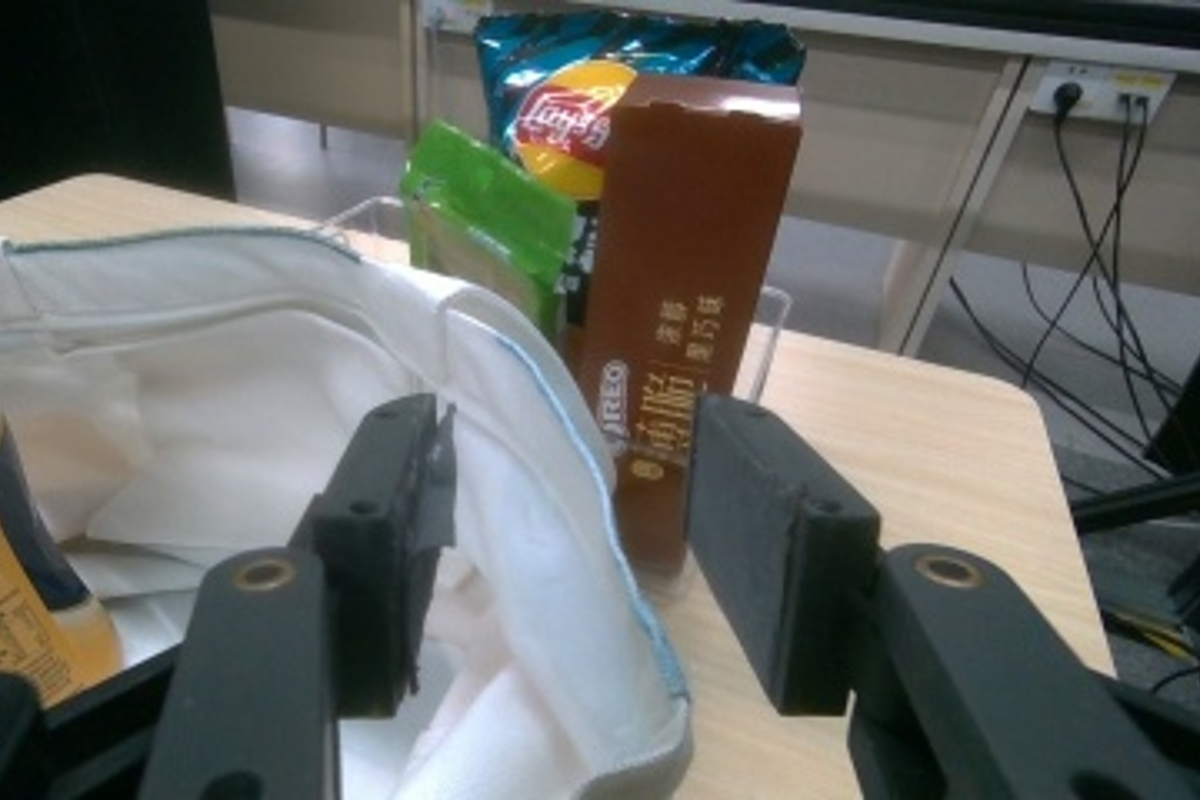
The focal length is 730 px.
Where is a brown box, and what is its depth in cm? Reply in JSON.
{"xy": [705, 141], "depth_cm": 20.3}
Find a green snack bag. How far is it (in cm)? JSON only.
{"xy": [488, 218], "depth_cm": 26.6}
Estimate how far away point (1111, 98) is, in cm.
117.9
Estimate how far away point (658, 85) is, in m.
0.219
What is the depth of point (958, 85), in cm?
127.9
